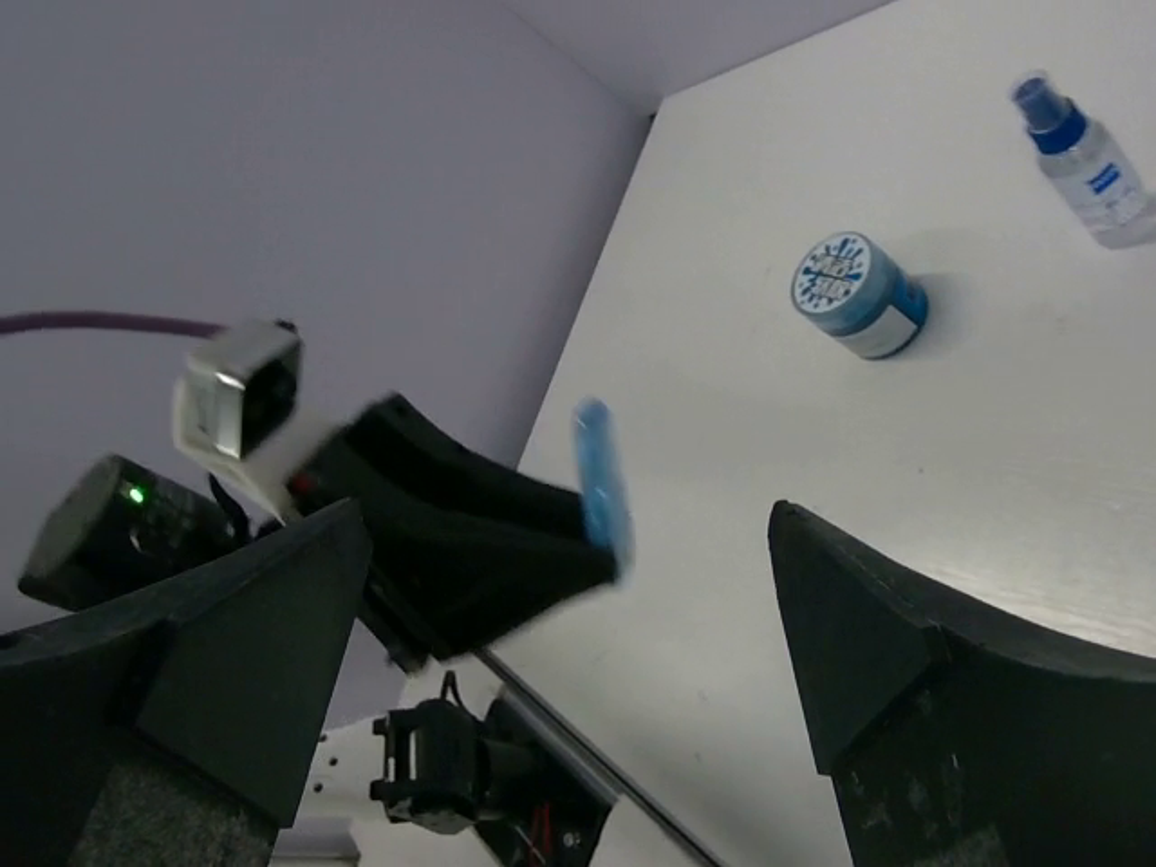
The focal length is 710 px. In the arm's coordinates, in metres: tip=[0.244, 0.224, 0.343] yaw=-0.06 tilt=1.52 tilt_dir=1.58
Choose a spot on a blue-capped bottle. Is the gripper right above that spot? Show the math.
Blue-capped bottle: at (1086, 163)
Spot straight below the gripper: (1143, 740)
Gap right in the image ≈ 0.099 m (as if seen from straight overhead; perspective puts the point's pixel left of the landing spot)
Gap up in the image ≈ 0.242 m
Image right, in the arm's axes = (cos(yaw), sin(yaw)) = (cos(-0.06), sin(-0.06)) = (0.998, -0.060)
Image up, in the arm's axes = (-sin(yaw), cos(yaw)) = (0.060, 0.998)
Move = gap right × image right + gap up × image up = 0.099 × (0.998, -0.060) + 0.242 × (0.060, 0.998) = (0.113, 0.236) m
Goal = tip + move = (0.244, 0.224) + (0.113, 0.236) = (0.357, 0.460) m
Length of the move = √(0.113² + 0.236²) = 0.262 m
Lined up (within 0.02 m)? 0.262 ≥ 0.02, so no
